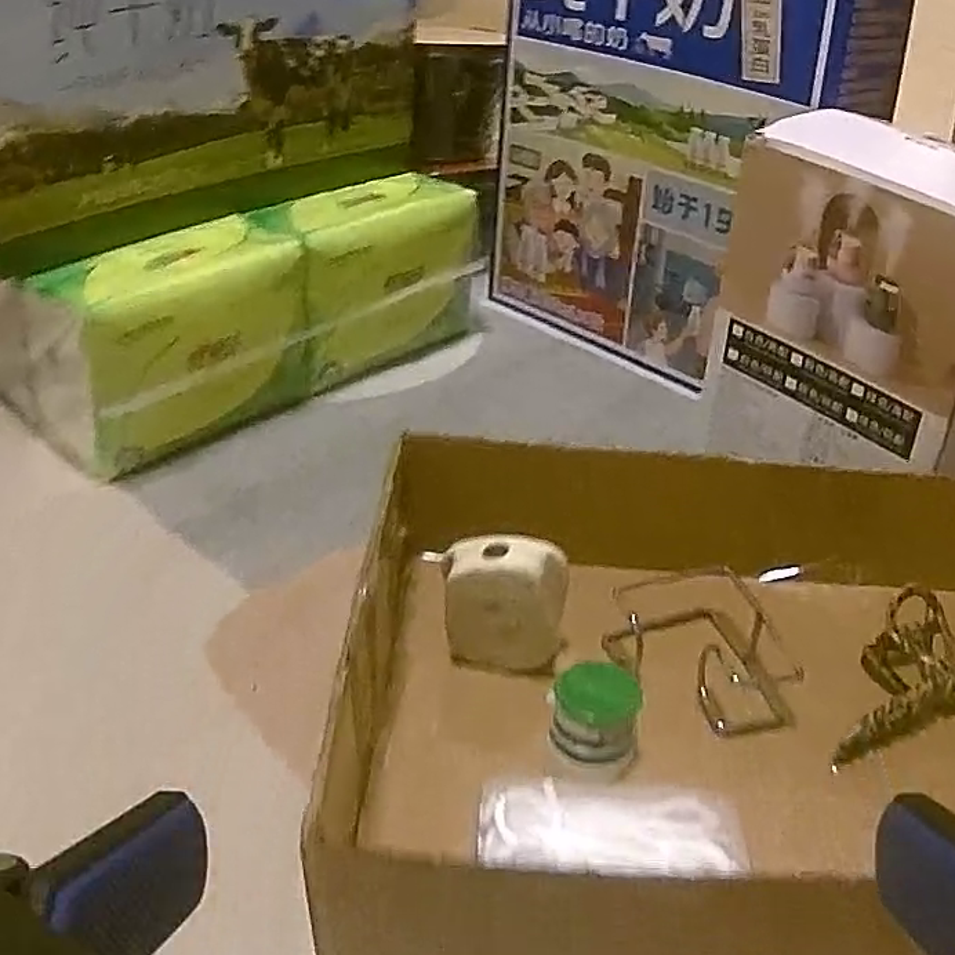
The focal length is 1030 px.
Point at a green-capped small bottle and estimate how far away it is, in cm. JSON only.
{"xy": [596, 723], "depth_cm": 33.9}
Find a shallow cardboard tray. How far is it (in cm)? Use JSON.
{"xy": [573, 926], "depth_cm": 26.2}
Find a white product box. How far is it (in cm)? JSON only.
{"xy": [904, 298], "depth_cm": 40.1}
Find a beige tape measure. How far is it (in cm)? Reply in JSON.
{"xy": [504, 599], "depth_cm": 37.4}
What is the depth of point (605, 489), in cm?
42.8
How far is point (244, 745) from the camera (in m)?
0.354
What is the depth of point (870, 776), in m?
0.366
